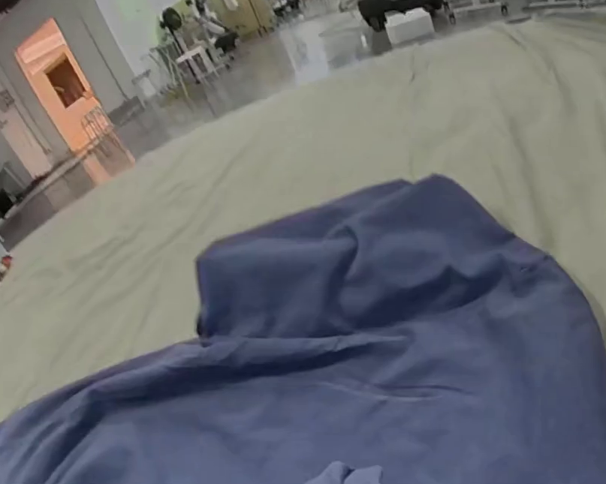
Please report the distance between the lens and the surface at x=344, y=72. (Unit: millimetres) About 751 mm
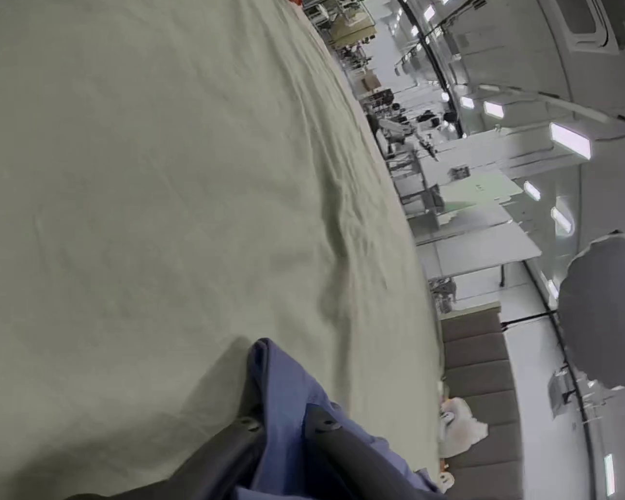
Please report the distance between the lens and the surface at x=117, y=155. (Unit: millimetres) About 86 mm
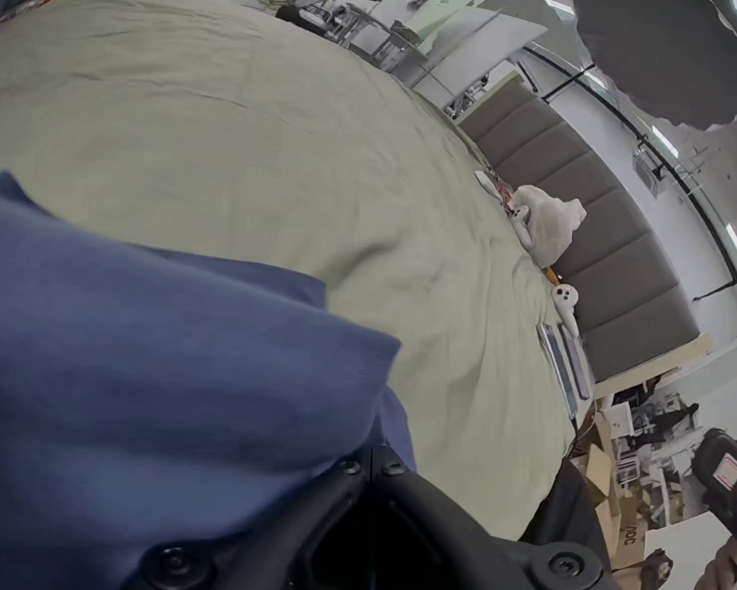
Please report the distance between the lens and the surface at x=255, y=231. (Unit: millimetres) About 133 mm
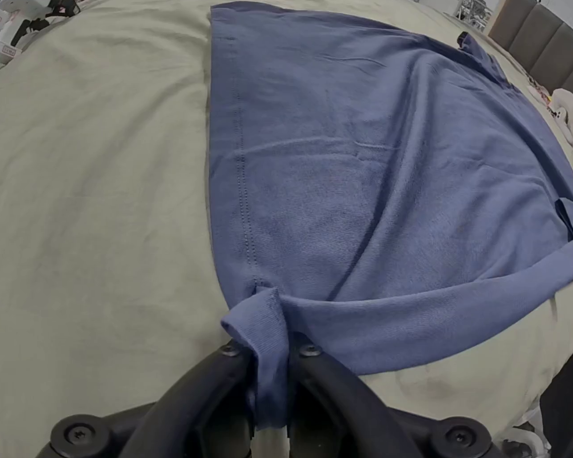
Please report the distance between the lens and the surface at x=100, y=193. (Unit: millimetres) About 120 mm
